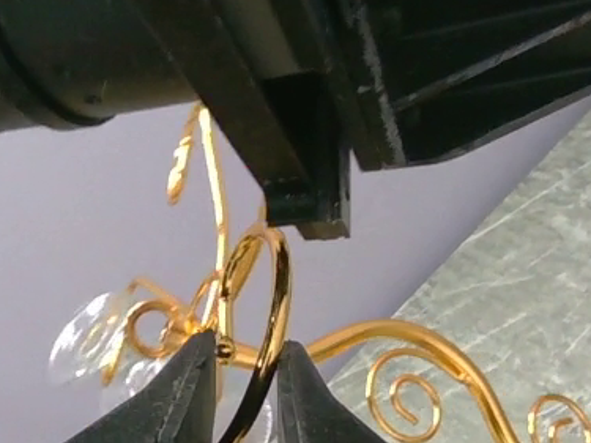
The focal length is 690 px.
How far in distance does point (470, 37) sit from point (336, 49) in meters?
0.026

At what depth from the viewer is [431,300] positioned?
0.637 meters

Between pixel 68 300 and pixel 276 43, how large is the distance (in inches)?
22.45

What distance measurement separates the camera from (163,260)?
2.127 ft

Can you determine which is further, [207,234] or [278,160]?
[207,234]

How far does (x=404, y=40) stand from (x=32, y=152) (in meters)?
0.509

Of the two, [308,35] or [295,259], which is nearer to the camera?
[308,35]

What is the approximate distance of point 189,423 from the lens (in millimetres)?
97

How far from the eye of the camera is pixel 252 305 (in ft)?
2.190

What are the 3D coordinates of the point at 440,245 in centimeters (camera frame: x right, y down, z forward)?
(14.1, 2.4, 67.3)

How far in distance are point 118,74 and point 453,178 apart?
63.1cm

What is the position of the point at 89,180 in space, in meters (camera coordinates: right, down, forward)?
(-0.181, -0.035, 0.596)

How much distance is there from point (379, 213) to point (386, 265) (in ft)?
0.183

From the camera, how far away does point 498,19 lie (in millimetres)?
120

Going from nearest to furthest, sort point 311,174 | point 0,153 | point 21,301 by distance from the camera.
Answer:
point 311,174, point 0,153, point 21,301

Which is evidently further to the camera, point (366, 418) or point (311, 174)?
point (366, 418)

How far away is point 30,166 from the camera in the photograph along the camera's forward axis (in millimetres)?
574

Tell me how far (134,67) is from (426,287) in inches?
22.23

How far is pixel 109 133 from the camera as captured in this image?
587mm

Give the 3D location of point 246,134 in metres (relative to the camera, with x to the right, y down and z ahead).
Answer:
(-0.009, -0.015, 0.120)

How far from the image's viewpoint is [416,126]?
134 millimetres

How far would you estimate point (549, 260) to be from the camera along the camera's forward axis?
57.2 centimetres

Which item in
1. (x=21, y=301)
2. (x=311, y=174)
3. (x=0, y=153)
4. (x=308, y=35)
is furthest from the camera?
(x=21, y=301)
